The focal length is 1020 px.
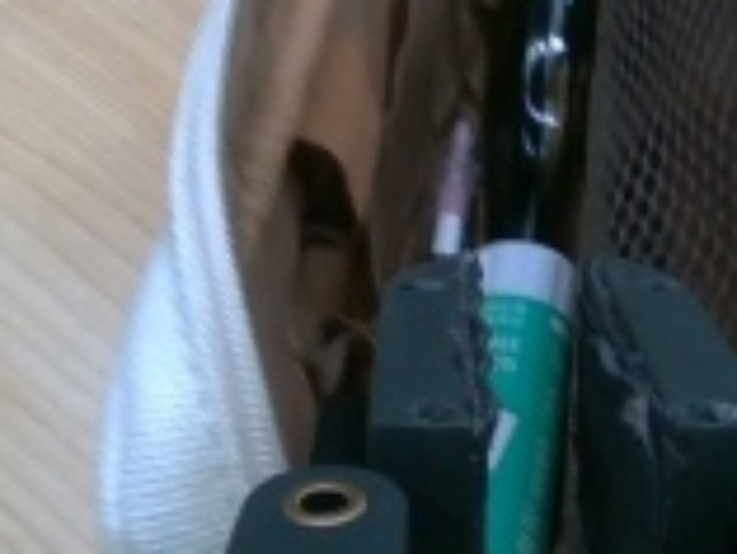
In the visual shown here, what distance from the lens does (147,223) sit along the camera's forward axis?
243 millimetres

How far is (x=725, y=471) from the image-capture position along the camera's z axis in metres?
0.073

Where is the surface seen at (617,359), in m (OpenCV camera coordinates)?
(0.022, 0.007, 0.087)

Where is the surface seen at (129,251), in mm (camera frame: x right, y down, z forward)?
(-54, -6, 238)

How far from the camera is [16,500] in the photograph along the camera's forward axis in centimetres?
19.8

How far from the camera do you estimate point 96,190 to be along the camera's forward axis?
9.84 inches

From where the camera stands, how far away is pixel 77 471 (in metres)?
0.202

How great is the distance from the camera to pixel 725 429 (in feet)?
0.239

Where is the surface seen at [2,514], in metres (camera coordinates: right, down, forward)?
(-0.068, 0.045, 0.196)

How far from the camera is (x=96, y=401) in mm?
212

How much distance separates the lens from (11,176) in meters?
0.253

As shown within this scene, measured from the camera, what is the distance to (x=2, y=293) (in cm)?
23.0

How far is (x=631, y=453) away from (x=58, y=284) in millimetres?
176
